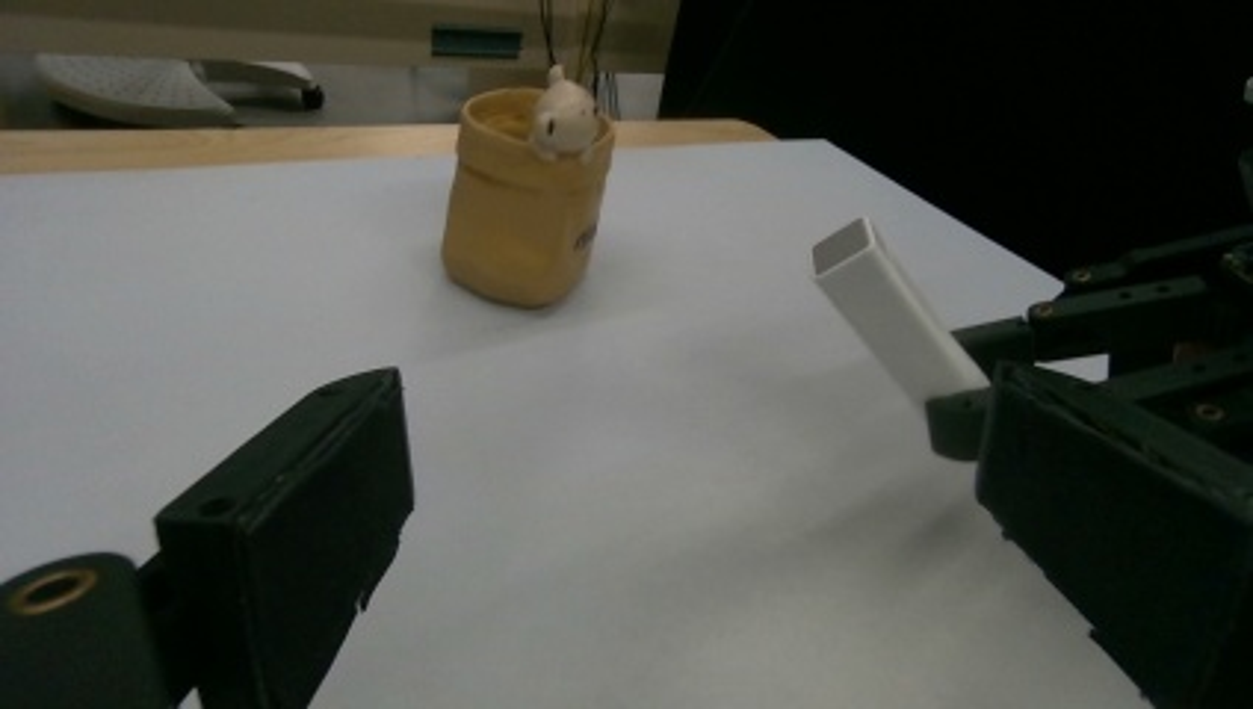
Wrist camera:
### If the white tube were slid straight up to the top edge of the photo, would it still be in the left half?
no

### Imagine wiping the image blank with a sideways stroke beginning at the right border. Does the white tube vanish ahead of the centre point?
yes

